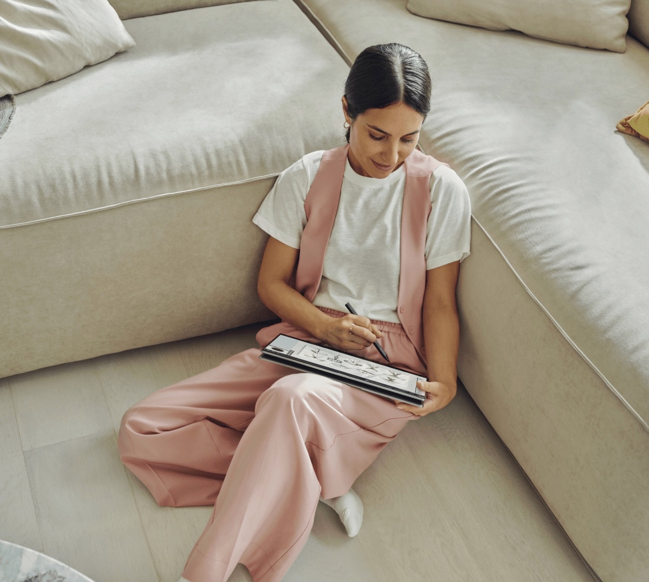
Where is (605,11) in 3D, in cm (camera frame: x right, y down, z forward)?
(72, -71, 160)

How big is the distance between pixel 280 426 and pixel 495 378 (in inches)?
17.5

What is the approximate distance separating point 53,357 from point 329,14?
1.16m

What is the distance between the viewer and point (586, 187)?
3.84ft

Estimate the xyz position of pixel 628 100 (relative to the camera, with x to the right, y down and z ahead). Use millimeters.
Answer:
(699, -437, 1438)

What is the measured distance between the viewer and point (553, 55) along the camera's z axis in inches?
62.2

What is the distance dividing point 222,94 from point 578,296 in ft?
2.80

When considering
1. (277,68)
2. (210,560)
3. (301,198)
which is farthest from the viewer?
(277,68)

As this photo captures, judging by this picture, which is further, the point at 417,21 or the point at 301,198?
the point at 417,21

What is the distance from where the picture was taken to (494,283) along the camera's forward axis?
1.14 metres

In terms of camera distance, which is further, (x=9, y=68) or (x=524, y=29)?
(x=524, y=29)

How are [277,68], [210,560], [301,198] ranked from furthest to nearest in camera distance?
[277,68] → [301,198] → [210,560]

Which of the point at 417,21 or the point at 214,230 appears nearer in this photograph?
the point at 214,230

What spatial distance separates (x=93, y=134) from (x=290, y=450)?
2.41 feet

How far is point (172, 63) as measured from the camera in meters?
1.48

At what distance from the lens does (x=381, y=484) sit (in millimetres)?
1250

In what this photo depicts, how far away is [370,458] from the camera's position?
3.92ft

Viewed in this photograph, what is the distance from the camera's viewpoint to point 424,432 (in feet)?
4.44

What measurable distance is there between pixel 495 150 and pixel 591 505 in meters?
0.67

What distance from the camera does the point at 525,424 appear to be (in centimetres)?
115

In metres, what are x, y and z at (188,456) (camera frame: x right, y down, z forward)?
(-0.26, 0.31, 1.19)

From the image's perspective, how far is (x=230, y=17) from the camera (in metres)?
1.66

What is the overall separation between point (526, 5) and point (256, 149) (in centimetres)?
85
